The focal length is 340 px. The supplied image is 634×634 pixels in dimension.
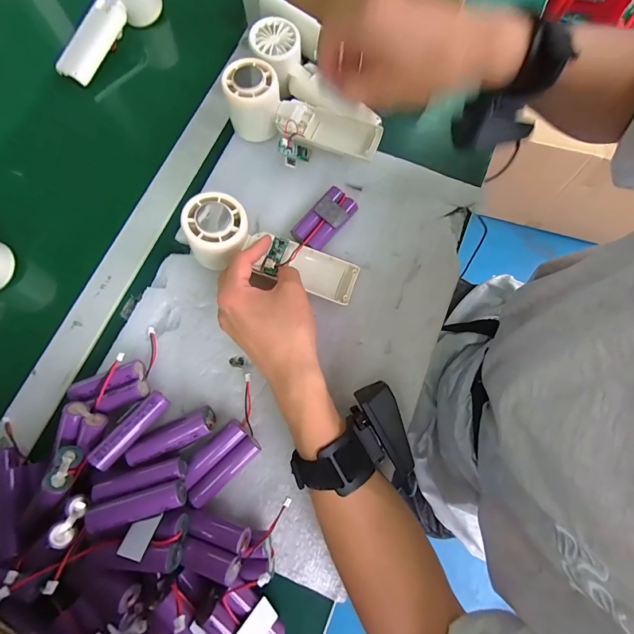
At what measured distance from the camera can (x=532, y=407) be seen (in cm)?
24.2

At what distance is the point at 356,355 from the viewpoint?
31.8 centimetres

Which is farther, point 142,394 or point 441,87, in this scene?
point 142,394

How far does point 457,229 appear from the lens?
0.349m

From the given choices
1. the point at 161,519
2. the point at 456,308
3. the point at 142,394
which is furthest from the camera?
the point at 456,308

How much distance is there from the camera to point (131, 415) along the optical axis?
0.270 m

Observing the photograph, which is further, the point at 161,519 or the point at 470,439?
the point at 470,439

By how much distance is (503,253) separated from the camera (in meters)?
1.094

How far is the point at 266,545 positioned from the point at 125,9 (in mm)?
608

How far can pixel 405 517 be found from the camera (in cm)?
25.0

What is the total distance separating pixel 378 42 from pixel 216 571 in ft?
1.278

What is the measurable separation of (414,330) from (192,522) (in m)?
0.245

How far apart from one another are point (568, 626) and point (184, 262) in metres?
0.390

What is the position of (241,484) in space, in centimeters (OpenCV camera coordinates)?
(-6.4, 14.2, 28.7)

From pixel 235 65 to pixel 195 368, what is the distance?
300 mm

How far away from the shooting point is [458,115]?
0.905 ft

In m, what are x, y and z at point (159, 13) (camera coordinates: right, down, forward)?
(-0.205, -0.394, 0.440)

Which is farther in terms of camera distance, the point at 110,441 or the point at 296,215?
the point at 296,215

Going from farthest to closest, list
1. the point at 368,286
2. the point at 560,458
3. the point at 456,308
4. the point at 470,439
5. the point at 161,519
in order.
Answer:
1. the point at 456,308
2. the point at 470,439
3. the point at 368,286
4. the point at 161,519
5. the point at 560,458

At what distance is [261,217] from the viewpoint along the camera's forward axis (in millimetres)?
367

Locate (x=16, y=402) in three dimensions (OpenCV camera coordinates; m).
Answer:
(-0.279, 0.080, 0.315)

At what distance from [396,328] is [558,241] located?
1107 mm

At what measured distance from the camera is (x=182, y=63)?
500mm
